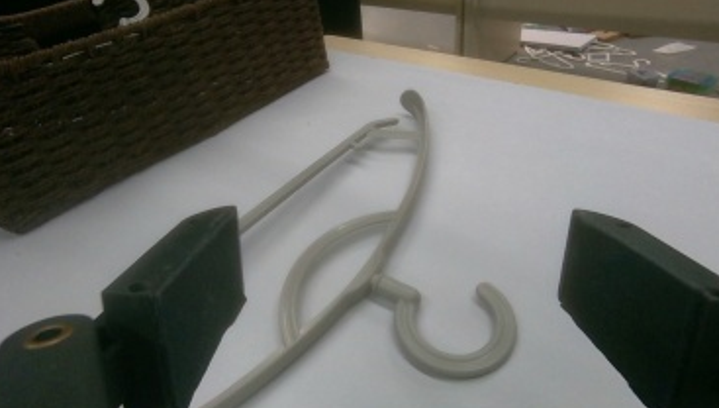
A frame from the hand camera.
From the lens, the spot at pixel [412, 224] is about 0.30 m away.
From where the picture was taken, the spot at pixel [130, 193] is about 0.37 m away.
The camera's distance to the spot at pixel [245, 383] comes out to 0.21 m.
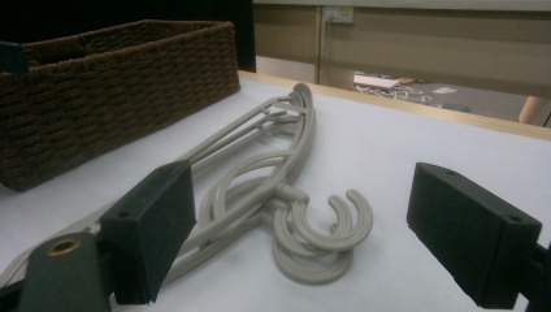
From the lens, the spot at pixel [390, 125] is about 0.40 m away.
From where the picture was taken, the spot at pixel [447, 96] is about 1.91 m away.
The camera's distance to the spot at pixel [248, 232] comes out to 0.25 m.
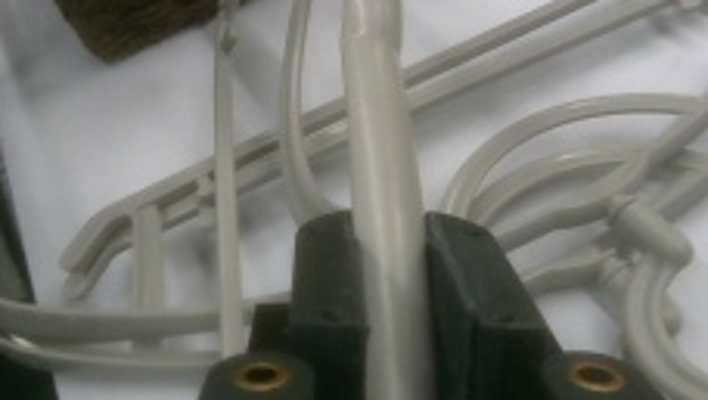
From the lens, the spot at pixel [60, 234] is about 0.29 m away.
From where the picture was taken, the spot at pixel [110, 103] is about 0.34 m away.
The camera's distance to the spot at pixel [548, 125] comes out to 0.27 m.
